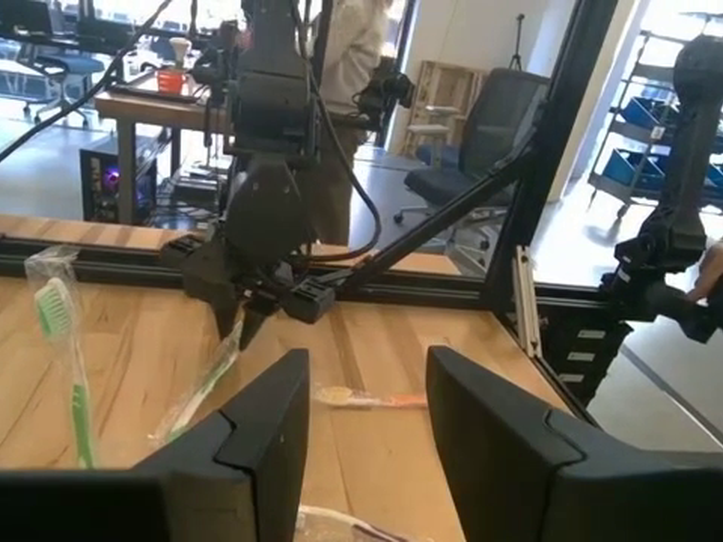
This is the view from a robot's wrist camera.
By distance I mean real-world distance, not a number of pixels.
Distance between point (654, 354) and point (440, 146) please
~5.2 feet.
Looking at this photo, is point (633, 190) or point (683, 360) farther from where the picture was taken?
Point (633, 190).
What is the distance between point (190, 121) and point (279, 298), measured point to point?
~4.7 feet.
How long would a straight line from point (683, 360) to point (633, 190) be?
~7.0 feet.
Depth-wise, point (190, 121) or point (279, 298): which comes first?
Point (279, 298).
